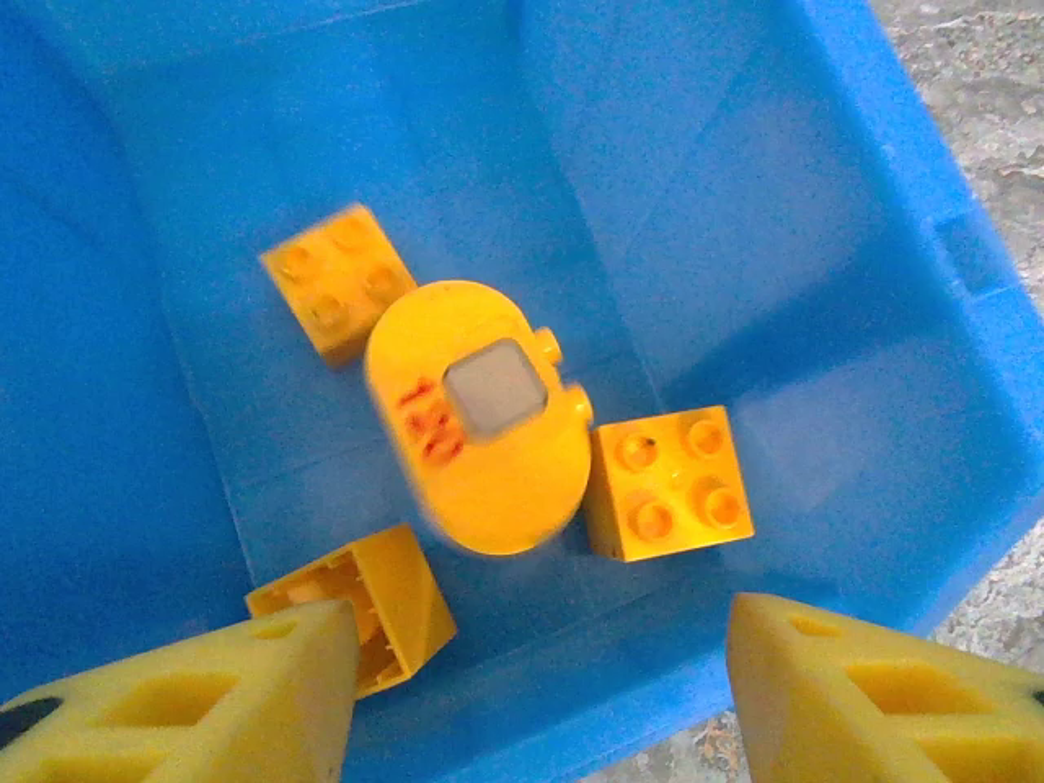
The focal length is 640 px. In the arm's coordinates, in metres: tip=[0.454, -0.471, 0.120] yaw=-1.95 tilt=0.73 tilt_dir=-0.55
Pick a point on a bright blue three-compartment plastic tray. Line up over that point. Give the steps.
Bright blue three-compartment plastic tray: pixel (715, 191)
Going straight down, the gripper lands at: (494, 603)
Offset right in the picture ≈ 0.042 m
Offset up in the picture ≈ 0.088 m
Picture right, in the arm's axes = (cos(yaw), sin(yaw)) = (cos(-1.95), sin(-1.95)) = (-0.370, -0.929)
Picture up, in the arm's axes = (-sin(yaw), cos(yaw)) = (0.929, -0.370)
Move = offset right × picture right + offset up × picture up = 0.042 × (-0.370, -0.929) + 0.088 × (0.929, -0.370) = (0.066, -0.072) m
Target = tip + move = (0.454, -0.471) + (0.066, -0.072) = (0.520, -0.543) m
Distance to move = √(0.066² + (-0.072)²) = 0.098 m
Lined up before the move (within 0.02 m)? 0.098 ≥ 0.02, so no
